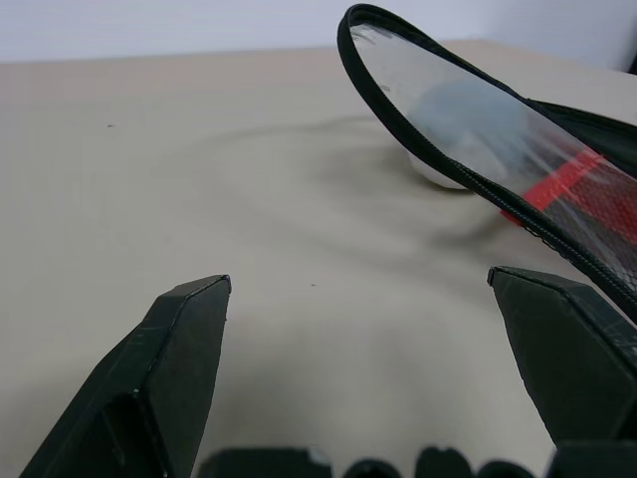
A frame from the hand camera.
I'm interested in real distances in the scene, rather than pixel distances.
[request] Please estimate how far the spot at (528, 372) lies from the spot at (586, 335). Tell me briefly.
[reply] Roughly 2.3cm in a straight line.
[request] Please estimate how far the spot at (192, 348) lies from the spot at (537, 395). Tell me briefly.
[reply] Roughly 7.2cm in a straight line.
[request] Please estimate how far the spot at (110, 415) lies from the spot at (511, 291). Tell me briefly.
[reply] Roughly 8.6cm in a straight line.
[request] does the spot at (586, 335) exceed 14cm in distance from the camera
True or false?
[reply] False.
